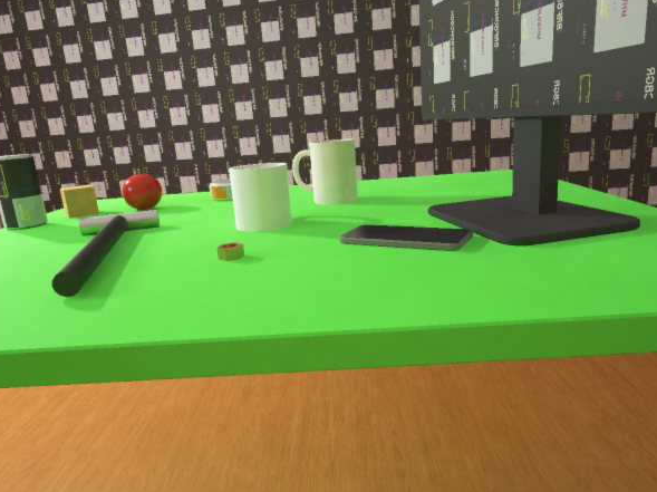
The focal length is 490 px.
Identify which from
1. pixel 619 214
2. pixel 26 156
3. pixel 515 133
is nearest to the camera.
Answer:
pixel 619 214

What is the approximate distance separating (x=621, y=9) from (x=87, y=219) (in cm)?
69.9

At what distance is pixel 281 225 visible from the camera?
678 mm

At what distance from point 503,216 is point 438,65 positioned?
30.5cm

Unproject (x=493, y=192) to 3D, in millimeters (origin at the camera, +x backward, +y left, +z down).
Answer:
(-827, -278, -90)

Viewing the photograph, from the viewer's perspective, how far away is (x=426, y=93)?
2.704 feet

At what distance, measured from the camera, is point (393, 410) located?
141.7 centimetres

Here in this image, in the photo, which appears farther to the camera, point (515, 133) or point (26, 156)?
point (26, 156)

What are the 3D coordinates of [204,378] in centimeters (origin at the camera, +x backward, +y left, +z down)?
(-167.2, 42.5, 45.5)

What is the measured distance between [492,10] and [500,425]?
107.6cm

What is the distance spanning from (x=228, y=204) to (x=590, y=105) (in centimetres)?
62.5

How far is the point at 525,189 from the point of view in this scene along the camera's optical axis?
2.001 ft

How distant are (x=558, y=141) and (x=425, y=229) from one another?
187 mm

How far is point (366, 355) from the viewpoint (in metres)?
0.340

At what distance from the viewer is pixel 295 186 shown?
108.8cm

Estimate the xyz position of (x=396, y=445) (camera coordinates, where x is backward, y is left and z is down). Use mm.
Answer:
(-1264, -176, 516)

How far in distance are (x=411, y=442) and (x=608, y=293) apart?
1024 millimetres

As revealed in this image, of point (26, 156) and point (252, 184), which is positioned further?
point (26, 156)

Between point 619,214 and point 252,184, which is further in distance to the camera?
point 252,184

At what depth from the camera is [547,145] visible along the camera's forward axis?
1.880 feet

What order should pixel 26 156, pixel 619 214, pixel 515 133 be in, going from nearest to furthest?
pixel 619 214 → pixel 515 133 → pixel 26 156

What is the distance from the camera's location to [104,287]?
47.5 centimetres

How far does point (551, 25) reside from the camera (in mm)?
514
